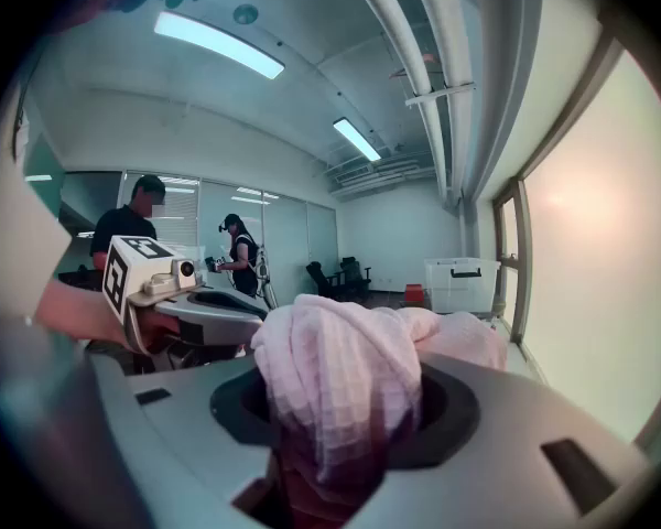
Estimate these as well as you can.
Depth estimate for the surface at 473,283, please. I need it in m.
0.74m.

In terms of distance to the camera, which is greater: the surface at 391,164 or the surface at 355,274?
The surface at 355,274.

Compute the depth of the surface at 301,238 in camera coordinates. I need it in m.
3.60m.

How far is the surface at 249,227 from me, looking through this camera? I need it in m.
2.68m.

